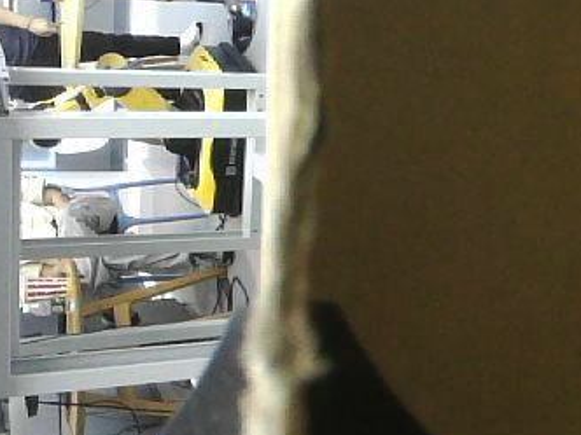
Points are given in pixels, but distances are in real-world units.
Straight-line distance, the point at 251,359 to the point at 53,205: 3.50 meters.
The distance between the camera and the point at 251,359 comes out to 0.10 meters.
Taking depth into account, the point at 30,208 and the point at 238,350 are 3.54 meters apart.
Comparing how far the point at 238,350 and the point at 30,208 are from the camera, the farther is the point at 30,208.
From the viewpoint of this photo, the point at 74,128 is 1.67 meters away.
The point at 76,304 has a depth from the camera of 3.47 meters.
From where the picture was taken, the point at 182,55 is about 3.40 meters away.
